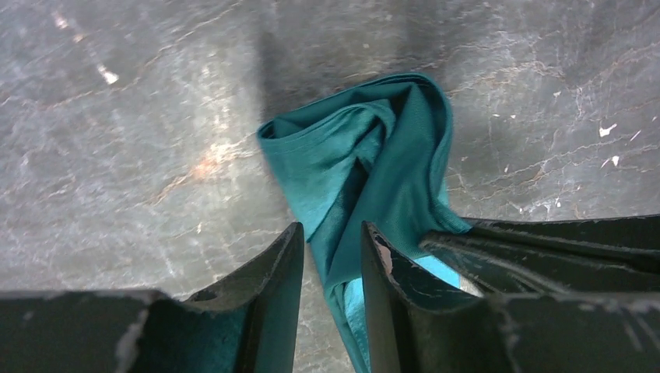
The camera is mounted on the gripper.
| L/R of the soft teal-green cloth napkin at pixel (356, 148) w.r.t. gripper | Right |
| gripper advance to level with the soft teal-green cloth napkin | 4 cm |
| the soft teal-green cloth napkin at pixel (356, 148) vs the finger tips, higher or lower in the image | Higher |
